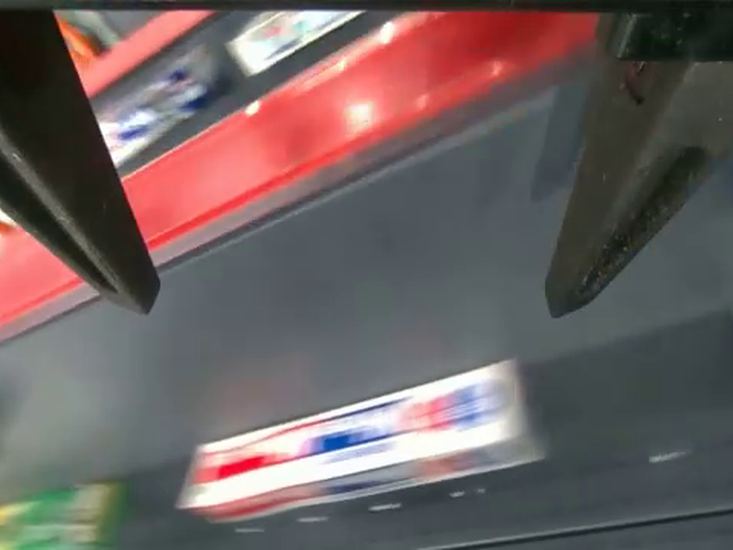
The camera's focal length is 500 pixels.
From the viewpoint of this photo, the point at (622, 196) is eight centimetres away.
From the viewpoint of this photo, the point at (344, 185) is eighteen centimetres away.
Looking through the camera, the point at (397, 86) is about eighteen centimetres away.
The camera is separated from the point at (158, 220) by twenty-three centimetres.
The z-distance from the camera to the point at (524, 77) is sixteen centimetres.
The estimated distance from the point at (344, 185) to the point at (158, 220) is nine centimetres.
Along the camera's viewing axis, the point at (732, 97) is six centimetres out.
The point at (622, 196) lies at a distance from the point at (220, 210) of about sixteen centimetres.
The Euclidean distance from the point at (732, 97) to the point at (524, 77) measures ten centimetres.
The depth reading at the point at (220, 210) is twenty-one centimetres.
